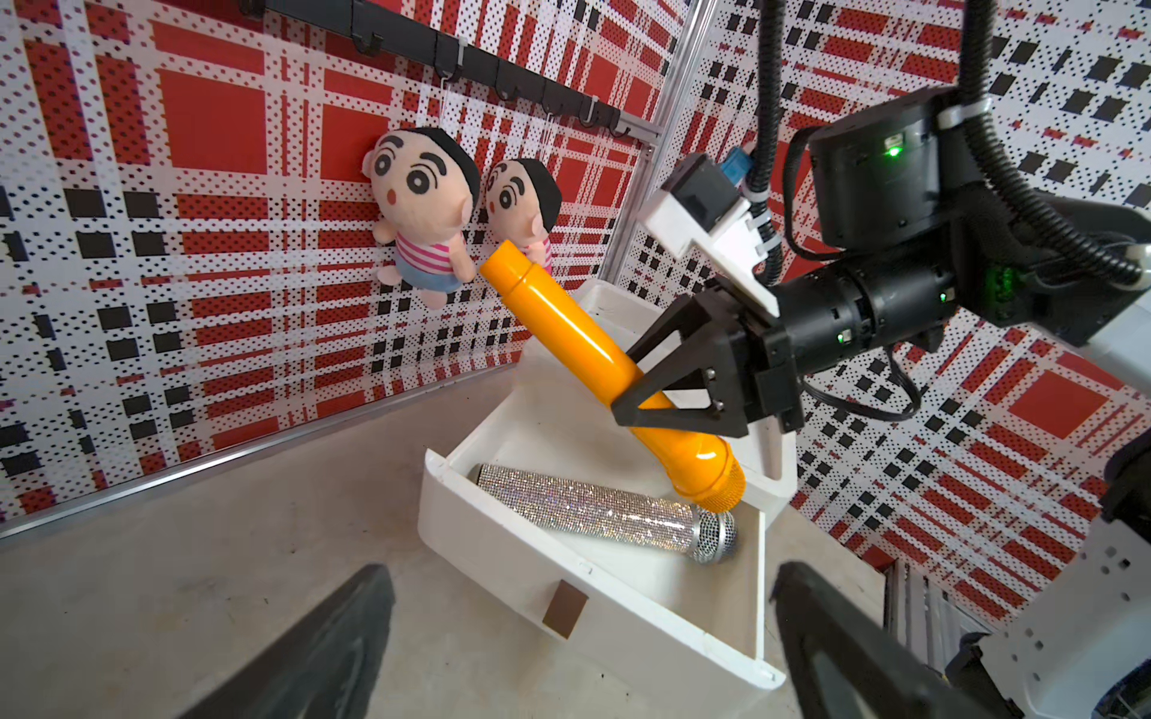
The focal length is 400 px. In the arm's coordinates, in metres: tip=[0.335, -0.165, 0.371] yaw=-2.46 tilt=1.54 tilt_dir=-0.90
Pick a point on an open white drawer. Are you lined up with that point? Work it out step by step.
Open white drawer: pixel (497, 548)
Spot straight below the gripper: below the image
Offset right in the image ≈ -0.011 m
Offset up in the image ≈ 0.125 m
Image right, in the arm's axes = (cos(yaw), sin(yaw)) = (cos(-2.46), sin(-2.46)) = (-0.777, -0.630)
Image up, in the arm's axes = (-sin(yaw), cos(yaw)) = (0.630, -0.777)
Move = offset right · image right + offset up · image up = -0.011 · (-0.777, -0.630) + 0.125 · (0.630, -0.777) = (0.087, -0.090) m
Target = tip + move = (0.335, -0.165) + (0.087, -0.090) = (0.422, -0.255) m
Distance to move = √(0.087² + (-0.090)²) = 0.125 m
Lined up (within 0.02 m)? 0.125 ≥ 0.02, so no
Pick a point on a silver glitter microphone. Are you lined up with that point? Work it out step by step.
Silver glitter microphone: pixel (596, 508)
Spot straight below the gripper: below the image
Offset right in the image ≈ 0.062 m
Offset up in the image ≈ 0.176 m
Image right, in the arm's axes = (cos(yaw), sin(yaw)) = (cos(-2.46), sin(-2.46)) = (-0.777, -0.630)
Image up, in the arm's axes = (-sin(yaw), cos(yaw)) = (0.630, -0.777)
Move = offset right · image right + offset up · image up = 0.062 · (-0.777, -0.630) + 0.176 · (0.630, -0.777) = (0.063, -0.176) m
Target = tip + move = (0.335, -0.165) + (0.063, -0.176) = (0.398, -0.341) m
Distance to move = √(0.063² + (-0.176)²) = 0.187 m
Lined up (within 0.02 m)? 0.187 ≥ 0.02, so no
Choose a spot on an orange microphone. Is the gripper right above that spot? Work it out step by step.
Orange microphone: pixel (562, 317)
Spot straight below the gripper: below the image
Offset right in the image ≈ -0.008 m
Offset up in the image ≈ 0.163 m
Image right, in the arm's axes = (cos(yaw), sin(yaw)) = (cos(-2.46), sin(-2.46)) = (-0.777, -0.630)
Image up, in the arm's axes = (-sin(yaw), cos(yaw)) = (0.630, -0.777)
Move = offset right · image right + offset up · image up = -0.008 · (-0.777, -0.630) + 0.163 · (0.630, -0.777) = (0.109, -0.122) m
Target = tip + move = (0.335, -0.165) + (0.109, -0.122) = (0.444, -0.287) m
Distance to move = √(0.109² + (-0.122)²) = 0.164 m
Lined up (within 0.02 m)? 0.164 ≥ 0.02, so no
